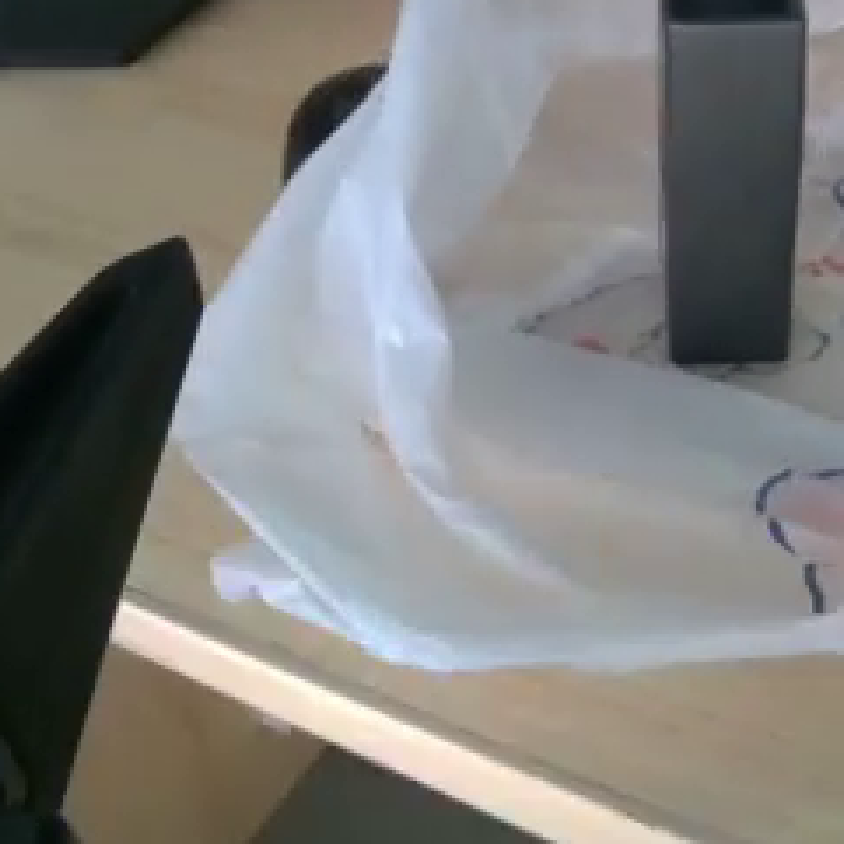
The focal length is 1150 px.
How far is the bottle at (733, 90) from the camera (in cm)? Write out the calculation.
Physical size ≈ 3.4 cm
Endpoints: (664, 89), (804, 92)
Size in pixels = √((804 − 664)² + (92 − 89)²) = 140 px
Depth = focal length × physical size ÷ size in pixels = 1150 × 3.4 ÷ 140 = 27.9 cm
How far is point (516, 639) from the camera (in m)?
0.195
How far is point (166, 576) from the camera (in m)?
0.272
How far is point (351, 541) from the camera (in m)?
0.224
